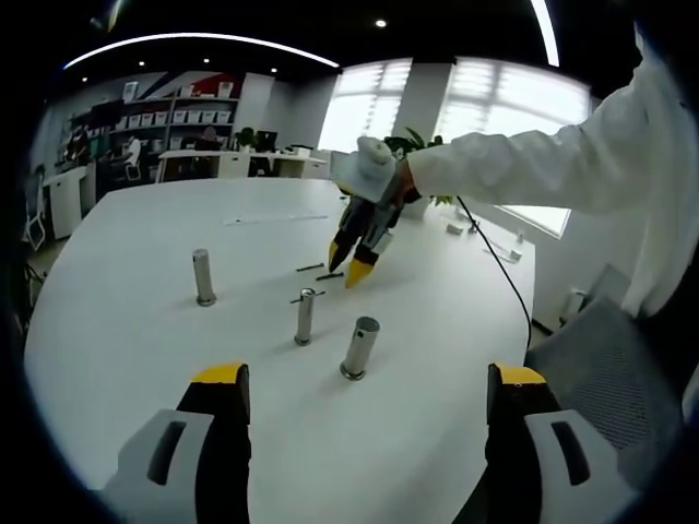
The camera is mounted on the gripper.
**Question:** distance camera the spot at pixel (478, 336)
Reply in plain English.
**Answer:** It's about 0.309 meters away.

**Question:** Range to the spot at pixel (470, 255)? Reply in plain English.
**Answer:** I'd say 0.667 meters.

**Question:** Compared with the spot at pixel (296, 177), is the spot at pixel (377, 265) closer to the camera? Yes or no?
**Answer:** Yes

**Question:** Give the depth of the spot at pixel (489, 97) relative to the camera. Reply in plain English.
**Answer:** I'd estimate 1.844 meters.

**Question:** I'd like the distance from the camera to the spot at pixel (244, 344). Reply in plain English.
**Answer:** I'd estimate 0.201 meters.

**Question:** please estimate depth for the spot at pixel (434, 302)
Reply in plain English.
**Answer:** Around 0.366 meters.

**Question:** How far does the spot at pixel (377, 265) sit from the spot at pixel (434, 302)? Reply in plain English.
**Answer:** I get 0.129 meters.

